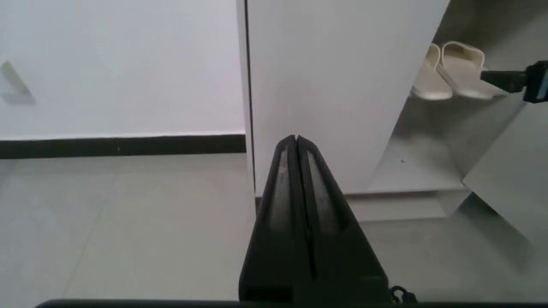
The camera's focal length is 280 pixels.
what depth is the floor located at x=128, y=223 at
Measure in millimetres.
The depth is 644 millimetres.
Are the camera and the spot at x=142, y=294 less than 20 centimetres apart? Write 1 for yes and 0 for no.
0
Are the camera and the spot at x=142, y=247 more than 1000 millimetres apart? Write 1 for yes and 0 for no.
0
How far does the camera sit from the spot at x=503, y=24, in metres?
0.484 metres.
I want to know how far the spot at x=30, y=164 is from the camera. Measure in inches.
The depth is 29.1 inches.
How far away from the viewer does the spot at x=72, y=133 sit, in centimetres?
Close to 70.9 centimetres.
